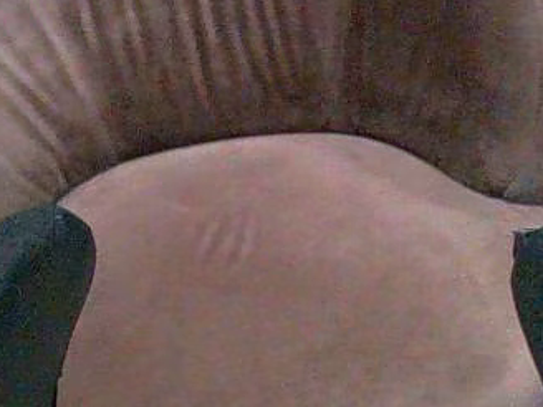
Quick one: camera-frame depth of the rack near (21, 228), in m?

Not in the image

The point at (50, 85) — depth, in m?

0.811

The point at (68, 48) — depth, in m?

0.816

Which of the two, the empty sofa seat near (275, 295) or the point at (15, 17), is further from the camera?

point at (15, 17)

